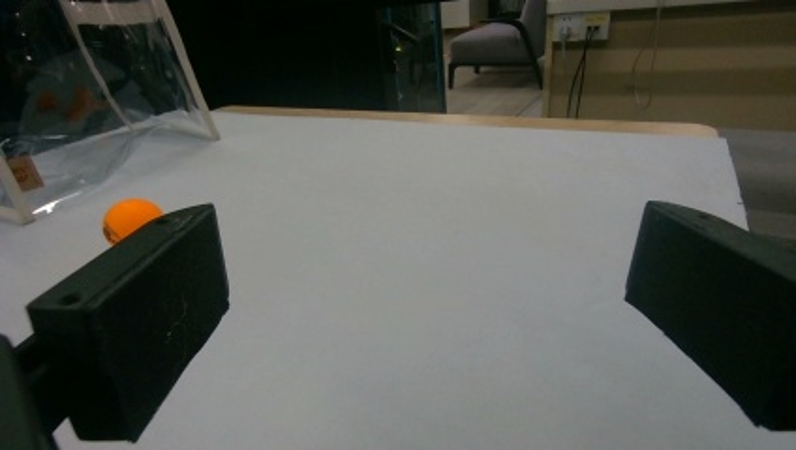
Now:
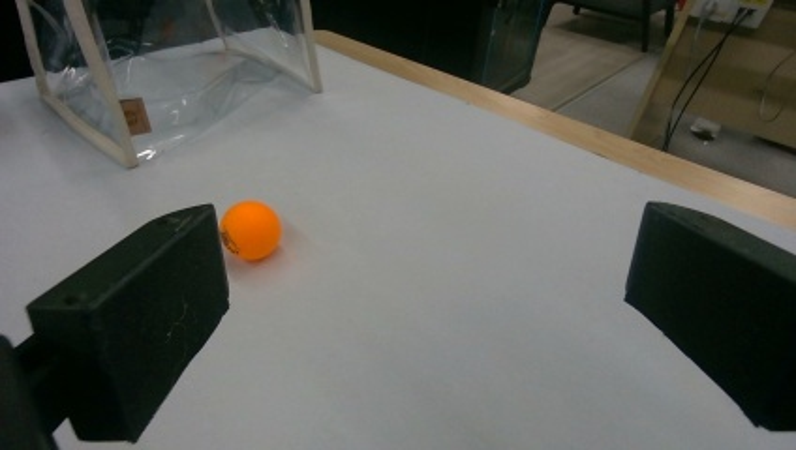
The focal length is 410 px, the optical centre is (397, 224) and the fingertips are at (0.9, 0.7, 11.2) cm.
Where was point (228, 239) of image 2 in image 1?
[113, 233]
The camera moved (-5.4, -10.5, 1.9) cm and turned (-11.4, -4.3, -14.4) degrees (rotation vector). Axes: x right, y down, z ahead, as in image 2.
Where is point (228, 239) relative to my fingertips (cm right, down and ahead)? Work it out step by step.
Same point in image 1: (113, 233)
Lens distortion: small
With the camera's turn undone = (113, 233) rotated by (11.4, 4.3, 14.4) degrees = (165, 86)
Disparity in y = 86 − 239 = -153 px
Pixels from centre = 86 − 224 = -138 px
Depth = (focal length × move down − pixels from centre × move ahead) / disparity = (410 × (-10.5) − (-138) × 1.9) / (-153) = (-4305 − (-262.2)) / (-153) = -4042.8 / (-153) = 26.4 cm
Right of the camera = (x − centre x) × depth / focal length = (228 − 397) × 26.4 / 410 = -10.9 cm
Down from the camera = (y − centre y) × depth / focal length = (239 − 224) × 26.4 / 410 = 1.0 cm
From the fingertips = (right, down, depth) − fingertips = (-10.9, 1.0, 26.4) − (0.9, 0.7, 11.2) = (-11.8, 0.3, 15.2) cm
Would the fingertips close on that exact spot? no
